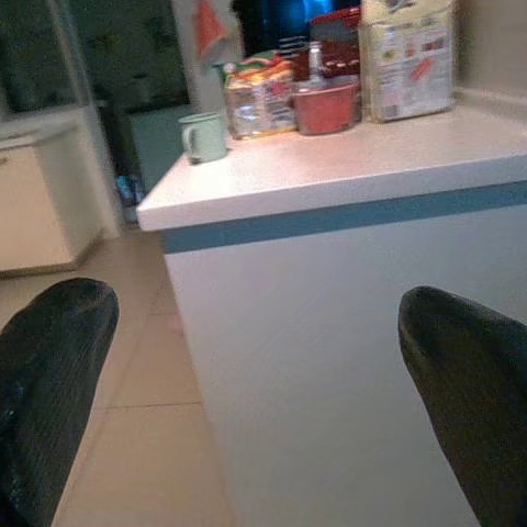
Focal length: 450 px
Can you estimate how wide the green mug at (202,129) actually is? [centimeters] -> ~7.2 centimeters
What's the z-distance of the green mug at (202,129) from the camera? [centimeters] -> ~74.8 centimeters
